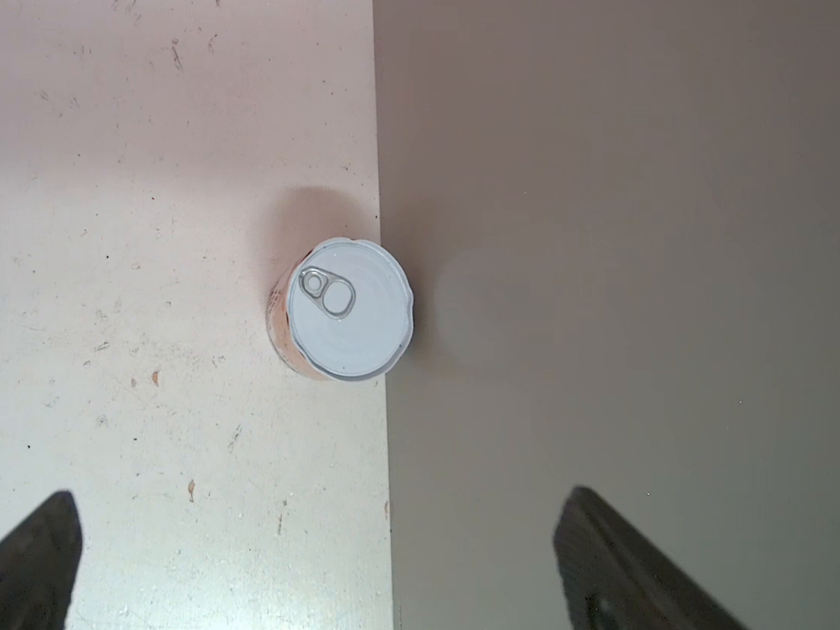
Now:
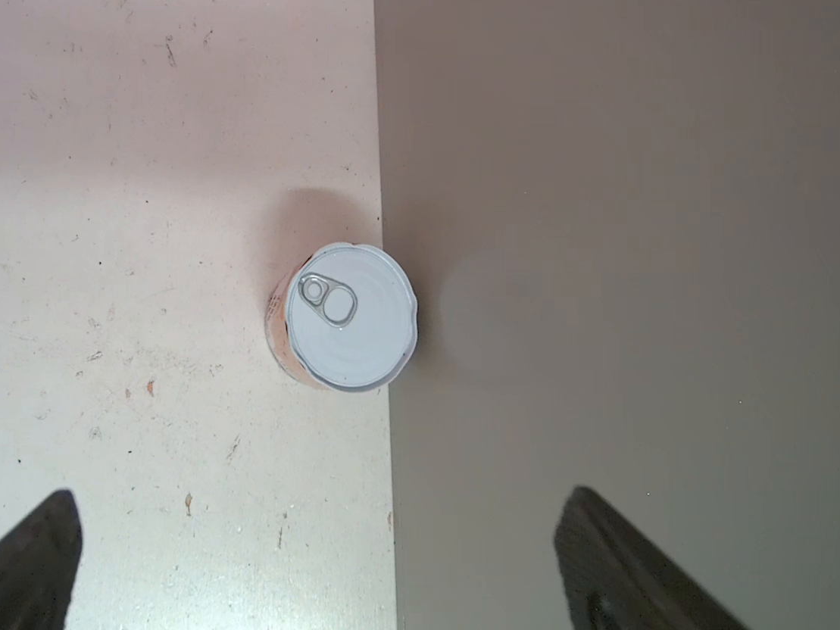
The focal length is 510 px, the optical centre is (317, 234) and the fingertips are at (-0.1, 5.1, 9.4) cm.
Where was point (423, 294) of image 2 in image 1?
[419, 288]
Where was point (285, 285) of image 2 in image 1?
[285, 279]
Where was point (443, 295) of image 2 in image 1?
[439, 290]
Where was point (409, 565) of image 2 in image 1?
[405, 552]
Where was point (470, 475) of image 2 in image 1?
[464, 461]
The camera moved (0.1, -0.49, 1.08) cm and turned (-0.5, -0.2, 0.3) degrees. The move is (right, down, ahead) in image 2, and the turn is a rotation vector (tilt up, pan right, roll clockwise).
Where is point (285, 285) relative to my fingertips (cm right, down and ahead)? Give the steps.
Same point in image 1: (285, 279)
Lens distortion: small
Corrected for the turn = (285, 279) rotated by (0.5, 0.2, -0.3) degrees = (287, 275)
Parallax in y = 275 - 285 = -10 px
Pixels from centre = 275 - 234 = 41 px
Depth = (focal length × move down - pixels from centre × move ahead) / parallax = (510 × (-0.49) - 41 × 1.08) / (-10) = (-249.9 - 44.28) / (-10) = -294.18 / (-10) = 29.4 cm
Right of the camera ≈ -1.9 cm
Down from the camera ≈ 2.8 cm
Offset = (right, down, depth) - fingertips = (-1.9, 2.8, 29.4) - (-0.1, 5.1, 9.4) = (-1.8, -2.3, 20.0) cm
Would closing now pinch that exact spot? no
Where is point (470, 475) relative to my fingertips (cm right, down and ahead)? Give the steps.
Same point in image 1: (464, 461)
Lens distortion: small
Corrected for the turn = (464, 461) rotated by (0.5, 0.2, -0.3) degrees = (467, 455)
Parallax in y = 455 - 475 = -20 px
Pixels from centre = 455 - 234 = 221 px
Depth = (focal length × move down - pixels from centre × move ahead) / parallax = (510 × (-0.49) - 221 × 1.08) / (-20) = (-249.9 - 238.68) / (-20) = -488.58 / (-20) = 24.4 cm
Right of the camera ≈ 7.3 cm
Down from the camera ≈ 10.8 cm
Offset = (right, down, depth) - fingertips = (7.3, 10.8, 24.4) - (-0.1, 5.1, 9.4) = (7.4, 5.7, 15.0) cm
Would closing now pinch that exact spot? no
